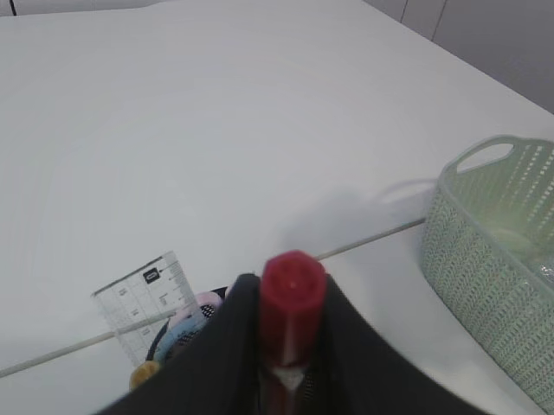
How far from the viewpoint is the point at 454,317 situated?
32.8 cm

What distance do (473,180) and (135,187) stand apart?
296 millimetres

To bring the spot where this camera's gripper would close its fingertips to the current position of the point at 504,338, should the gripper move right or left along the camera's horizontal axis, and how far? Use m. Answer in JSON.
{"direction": "right", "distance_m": 0.145}

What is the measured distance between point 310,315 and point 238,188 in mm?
330

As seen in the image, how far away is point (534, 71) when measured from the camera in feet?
2.69

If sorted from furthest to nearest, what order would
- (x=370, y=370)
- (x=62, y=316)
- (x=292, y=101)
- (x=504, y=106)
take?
(x=504, y=106) > (x=292, y=101) > (x=62, y=316) > (x=370, y=370)

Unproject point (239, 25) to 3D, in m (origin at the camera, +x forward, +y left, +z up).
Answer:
(0.700, 0.063, 0.275)

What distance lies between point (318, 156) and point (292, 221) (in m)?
0.11

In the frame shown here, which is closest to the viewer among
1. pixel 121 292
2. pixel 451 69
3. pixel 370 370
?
pixel 370 370

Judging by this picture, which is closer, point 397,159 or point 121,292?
point 121,292

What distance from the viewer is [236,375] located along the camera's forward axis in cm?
7.2

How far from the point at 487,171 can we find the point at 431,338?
0.474ft

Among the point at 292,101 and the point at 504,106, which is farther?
the point at 504,106

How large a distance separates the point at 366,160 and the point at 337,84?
0.552 ft

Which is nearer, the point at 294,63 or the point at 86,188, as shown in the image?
the point at 86,188

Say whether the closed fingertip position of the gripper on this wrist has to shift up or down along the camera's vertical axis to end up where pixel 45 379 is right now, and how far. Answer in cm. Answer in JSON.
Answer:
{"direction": "down", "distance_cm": 8.2}

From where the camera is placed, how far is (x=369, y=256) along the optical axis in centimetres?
36.3

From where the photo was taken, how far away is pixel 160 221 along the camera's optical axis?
1.208 feet

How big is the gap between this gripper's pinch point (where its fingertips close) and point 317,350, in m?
0.02

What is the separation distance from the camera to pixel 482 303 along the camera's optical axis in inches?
11.31

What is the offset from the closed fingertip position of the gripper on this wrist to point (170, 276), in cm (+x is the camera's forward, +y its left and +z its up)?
(3.1, 4.0, 0.2)

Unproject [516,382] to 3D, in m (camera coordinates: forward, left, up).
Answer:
(0.289, -0.161, -0.128)

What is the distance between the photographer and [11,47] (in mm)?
566

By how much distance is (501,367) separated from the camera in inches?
11.72

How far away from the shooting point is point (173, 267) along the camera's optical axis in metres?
0.15

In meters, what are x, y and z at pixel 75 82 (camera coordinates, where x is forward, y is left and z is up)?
(0.519, 0.244, 0.134)

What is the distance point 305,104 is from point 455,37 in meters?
0.61
